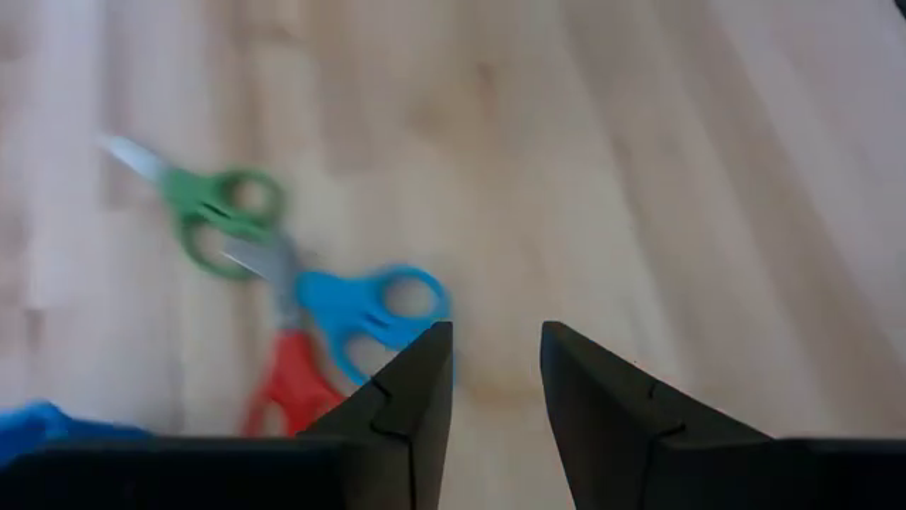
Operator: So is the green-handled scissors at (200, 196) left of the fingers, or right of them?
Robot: left
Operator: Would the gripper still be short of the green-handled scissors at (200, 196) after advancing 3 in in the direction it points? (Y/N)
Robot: Y
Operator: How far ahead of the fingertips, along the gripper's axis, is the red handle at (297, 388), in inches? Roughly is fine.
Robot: approximately 3 in
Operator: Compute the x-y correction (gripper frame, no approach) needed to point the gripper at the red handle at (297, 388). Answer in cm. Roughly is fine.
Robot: left 8 cm, down 6 cm
